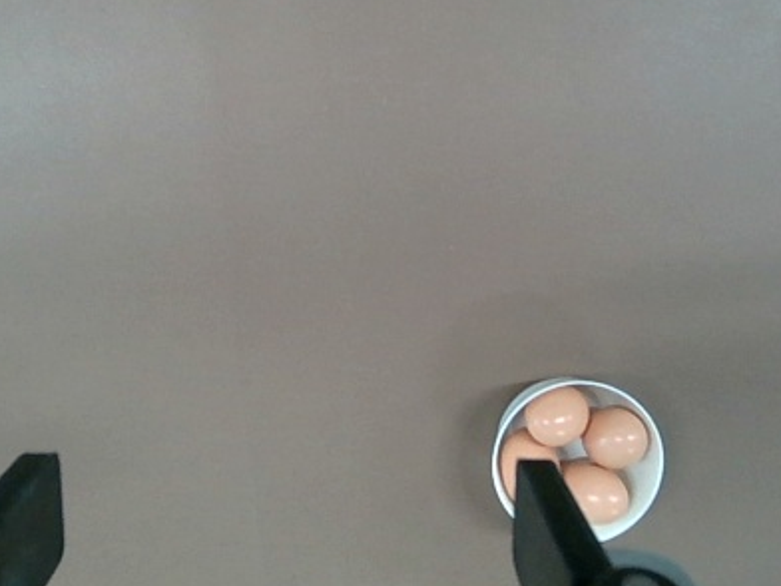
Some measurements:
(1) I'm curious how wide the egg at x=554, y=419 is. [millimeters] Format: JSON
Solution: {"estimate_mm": 43}
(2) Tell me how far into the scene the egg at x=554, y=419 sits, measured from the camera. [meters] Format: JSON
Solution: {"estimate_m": 0.517}
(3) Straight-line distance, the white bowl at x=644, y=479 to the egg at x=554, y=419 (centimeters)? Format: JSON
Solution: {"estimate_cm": 7.8}
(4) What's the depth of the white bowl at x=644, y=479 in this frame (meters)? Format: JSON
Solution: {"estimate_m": 0.525}
